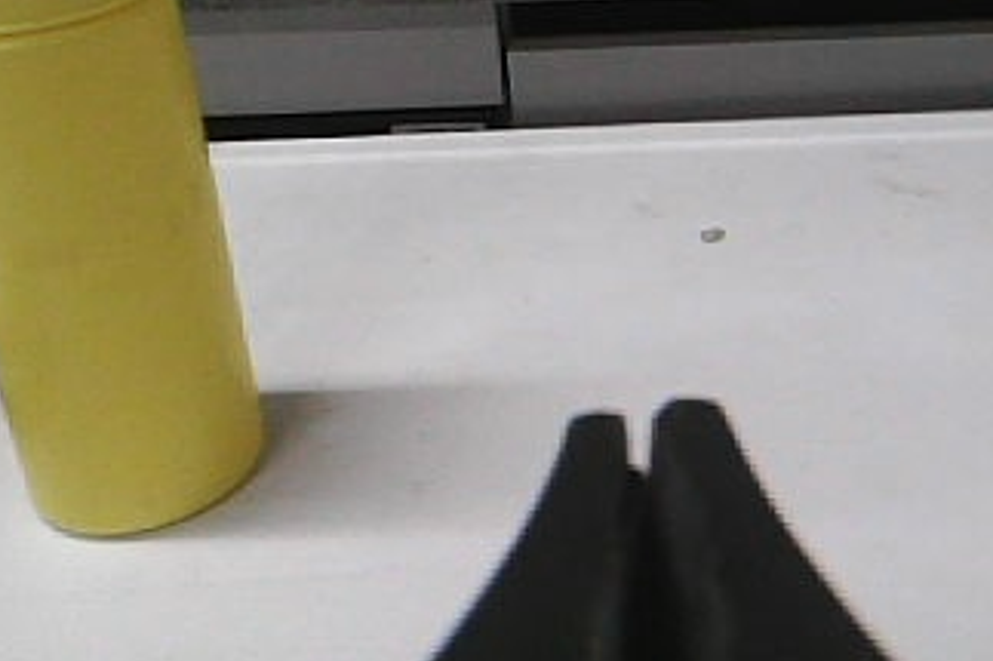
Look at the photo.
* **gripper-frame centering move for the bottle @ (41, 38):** left by 0.138m, then down by 0.033m
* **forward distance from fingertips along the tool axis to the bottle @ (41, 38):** 0.222m
